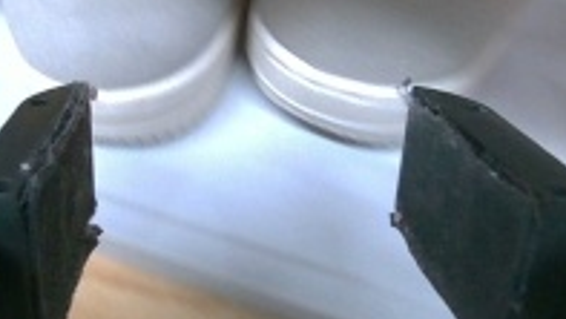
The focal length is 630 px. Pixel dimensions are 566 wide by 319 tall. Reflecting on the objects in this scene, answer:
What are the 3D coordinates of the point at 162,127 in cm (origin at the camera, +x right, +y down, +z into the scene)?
(-3.2, -0.8, 16.2)

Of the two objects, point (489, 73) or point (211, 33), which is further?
point (489, 73)

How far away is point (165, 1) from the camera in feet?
0.466

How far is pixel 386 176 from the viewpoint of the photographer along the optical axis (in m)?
0.161

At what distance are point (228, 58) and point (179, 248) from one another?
0.054 metres

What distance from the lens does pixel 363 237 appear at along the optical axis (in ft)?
0.498

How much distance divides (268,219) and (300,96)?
33 millimetres

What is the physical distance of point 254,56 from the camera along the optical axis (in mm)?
170

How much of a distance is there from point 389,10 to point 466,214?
7.0 cm

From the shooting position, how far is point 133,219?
0.152 m

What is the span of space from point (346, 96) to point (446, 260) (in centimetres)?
7.0

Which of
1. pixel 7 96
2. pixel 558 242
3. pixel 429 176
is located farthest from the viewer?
pixel 7 96

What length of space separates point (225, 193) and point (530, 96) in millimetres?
85

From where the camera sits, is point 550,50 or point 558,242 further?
point 550,50

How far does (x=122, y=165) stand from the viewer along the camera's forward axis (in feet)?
0.526

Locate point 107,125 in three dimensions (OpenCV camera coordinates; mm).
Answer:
(-45, -9, 157)

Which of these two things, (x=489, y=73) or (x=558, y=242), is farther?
(x=489, y=73)

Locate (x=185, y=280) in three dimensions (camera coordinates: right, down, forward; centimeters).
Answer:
(-2.4, 2.9, 15.1)

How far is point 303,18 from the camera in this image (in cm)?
15.3

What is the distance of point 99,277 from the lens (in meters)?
0.152

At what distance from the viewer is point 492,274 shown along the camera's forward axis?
84 millimetres

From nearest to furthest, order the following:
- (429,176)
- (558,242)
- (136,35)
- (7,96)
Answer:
(558,242) → (429,176) → (136,35) → (7,96)

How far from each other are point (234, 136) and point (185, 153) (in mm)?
14
